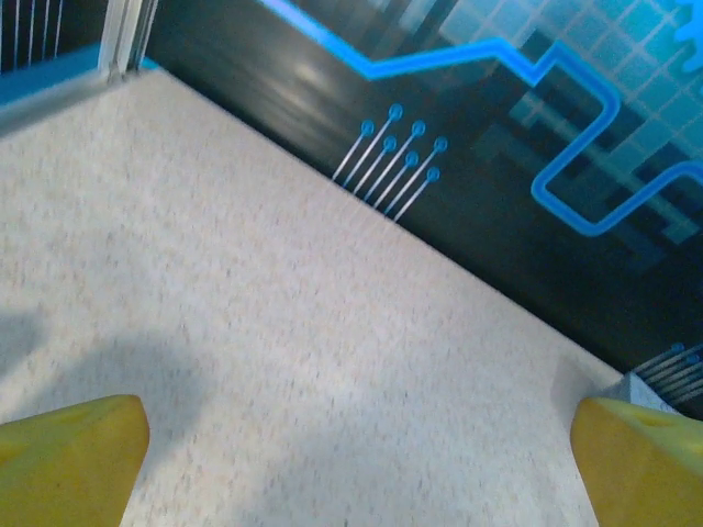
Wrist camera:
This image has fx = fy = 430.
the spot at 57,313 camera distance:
30.0 cm
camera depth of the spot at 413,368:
45.7 cm
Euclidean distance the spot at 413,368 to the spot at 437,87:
34.0 cm
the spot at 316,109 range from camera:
57.2 cm
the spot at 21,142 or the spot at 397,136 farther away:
the spot at 397,136
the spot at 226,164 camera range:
50.7 cm
